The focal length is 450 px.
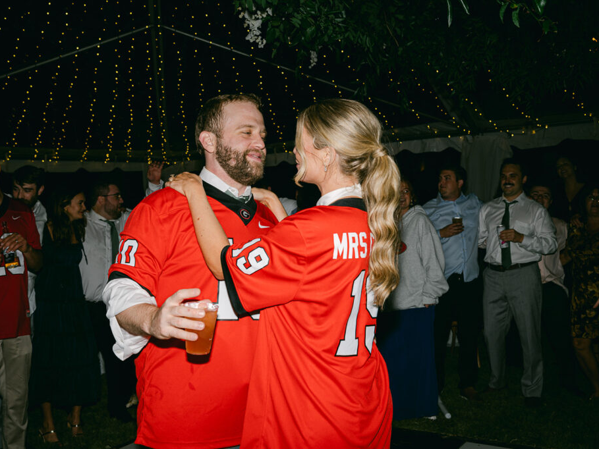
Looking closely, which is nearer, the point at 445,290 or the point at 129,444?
the point at 129,444

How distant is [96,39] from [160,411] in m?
5.55

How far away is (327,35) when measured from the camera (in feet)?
9.50

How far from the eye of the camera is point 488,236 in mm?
4813

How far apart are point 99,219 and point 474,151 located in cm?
481

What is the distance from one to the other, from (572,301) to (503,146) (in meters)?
2.25

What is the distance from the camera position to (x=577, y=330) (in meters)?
4.63

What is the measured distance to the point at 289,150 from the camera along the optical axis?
7.79 m

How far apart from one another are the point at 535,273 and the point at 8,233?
4630 millimetres

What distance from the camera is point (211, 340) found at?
51.4 inches

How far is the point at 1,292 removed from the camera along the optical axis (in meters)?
3.10

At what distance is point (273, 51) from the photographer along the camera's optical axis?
9.94 feet

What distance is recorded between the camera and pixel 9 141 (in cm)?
682

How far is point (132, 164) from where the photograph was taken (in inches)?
353

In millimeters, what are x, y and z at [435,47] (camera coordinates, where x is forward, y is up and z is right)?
(3551, 1393, 1065)

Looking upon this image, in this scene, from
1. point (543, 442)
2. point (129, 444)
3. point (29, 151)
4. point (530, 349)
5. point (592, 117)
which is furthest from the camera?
point (29, 151)

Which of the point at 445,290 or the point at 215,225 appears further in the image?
the point at 445,290

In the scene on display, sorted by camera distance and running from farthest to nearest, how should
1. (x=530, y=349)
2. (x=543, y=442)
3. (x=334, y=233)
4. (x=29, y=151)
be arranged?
(x=29, y=151)
(x=530, y=349)
(x=543, y=442)
(x=334, y=233)

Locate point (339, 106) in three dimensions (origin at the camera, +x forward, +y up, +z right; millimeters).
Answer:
(1618, 421, 141)

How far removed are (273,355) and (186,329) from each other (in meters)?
0.33

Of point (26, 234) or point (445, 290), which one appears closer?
point (26, 234)

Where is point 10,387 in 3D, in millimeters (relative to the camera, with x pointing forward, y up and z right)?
(3222, -1163, -2059)

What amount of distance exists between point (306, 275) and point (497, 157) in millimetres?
5435
